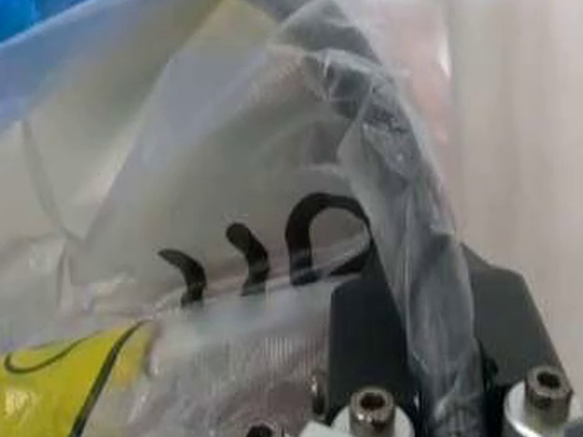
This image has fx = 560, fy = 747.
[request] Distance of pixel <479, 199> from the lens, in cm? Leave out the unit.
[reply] 44.0
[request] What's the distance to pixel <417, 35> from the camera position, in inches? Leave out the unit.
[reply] 13.9
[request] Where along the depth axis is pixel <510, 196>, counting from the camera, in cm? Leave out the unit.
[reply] 43.1
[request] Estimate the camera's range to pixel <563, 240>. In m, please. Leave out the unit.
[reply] 0.429
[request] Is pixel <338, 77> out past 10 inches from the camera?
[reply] No
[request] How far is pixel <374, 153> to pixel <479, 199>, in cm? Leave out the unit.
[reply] 36.3
